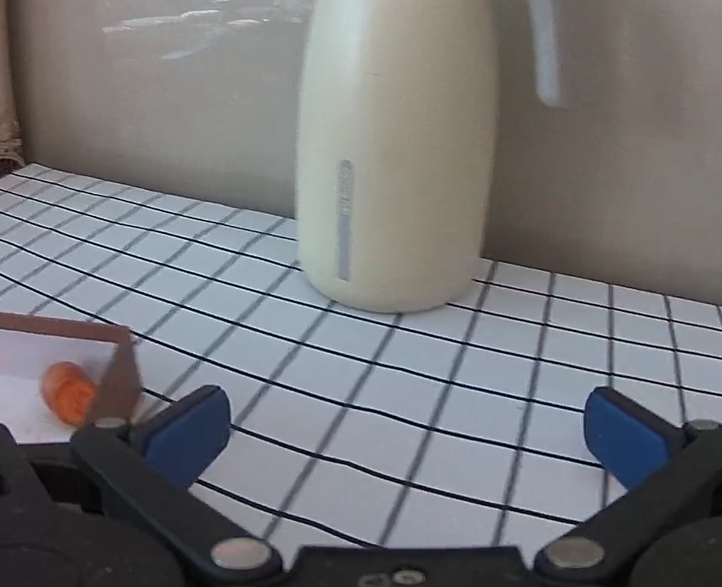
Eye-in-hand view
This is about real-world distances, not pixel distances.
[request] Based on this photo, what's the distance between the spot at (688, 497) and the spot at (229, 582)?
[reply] 6 cm
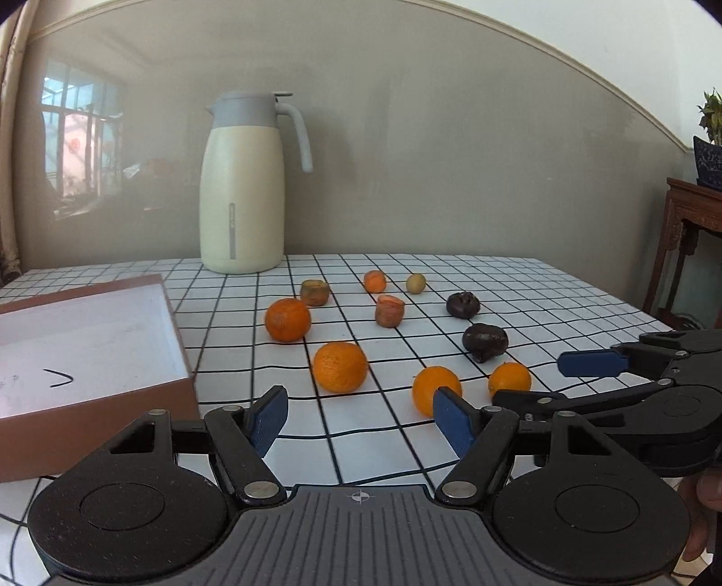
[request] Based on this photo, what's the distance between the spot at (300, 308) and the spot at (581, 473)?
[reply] 27 cm
